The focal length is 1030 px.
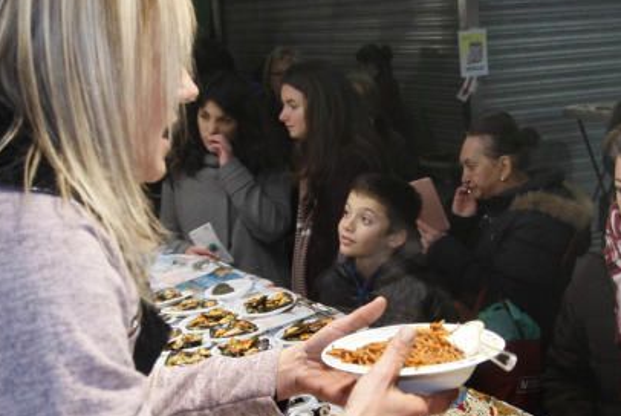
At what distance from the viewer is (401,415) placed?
1.41 meters

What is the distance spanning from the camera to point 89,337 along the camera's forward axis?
1102 millimetres

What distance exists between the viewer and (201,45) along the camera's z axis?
608cm

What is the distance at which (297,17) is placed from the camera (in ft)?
17.6

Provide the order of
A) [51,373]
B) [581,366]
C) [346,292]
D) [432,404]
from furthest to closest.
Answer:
[346,292] → [581,366] → [432,404] → [51,373]

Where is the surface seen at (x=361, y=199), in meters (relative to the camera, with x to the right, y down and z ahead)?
(0.22, -0.03, 4.34)

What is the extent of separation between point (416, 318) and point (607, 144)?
1.11m

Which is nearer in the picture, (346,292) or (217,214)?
(346,292)

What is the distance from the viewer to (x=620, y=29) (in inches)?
141

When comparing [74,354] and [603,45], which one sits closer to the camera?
[74,354]

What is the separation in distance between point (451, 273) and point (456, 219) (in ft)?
0.70

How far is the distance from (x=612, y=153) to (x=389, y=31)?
1.48 m

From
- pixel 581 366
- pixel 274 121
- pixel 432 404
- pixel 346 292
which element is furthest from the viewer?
pixel 274 121

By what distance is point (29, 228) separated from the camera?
1.16 metres

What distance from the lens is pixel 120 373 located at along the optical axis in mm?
1116

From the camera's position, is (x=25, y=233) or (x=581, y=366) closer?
(x=25, y=233)

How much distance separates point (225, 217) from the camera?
17.7ft

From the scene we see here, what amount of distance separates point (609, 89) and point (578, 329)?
83 centimetres

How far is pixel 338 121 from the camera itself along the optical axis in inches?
187

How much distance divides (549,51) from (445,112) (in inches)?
20.6

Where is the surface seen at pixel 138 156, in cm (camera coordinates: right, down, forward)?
(-22, -6, 136)

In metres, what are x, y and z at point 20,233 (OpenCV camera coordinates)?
(-0.32, 0.03, 1.16)

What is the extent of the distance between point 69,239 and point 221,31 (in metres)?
5.06
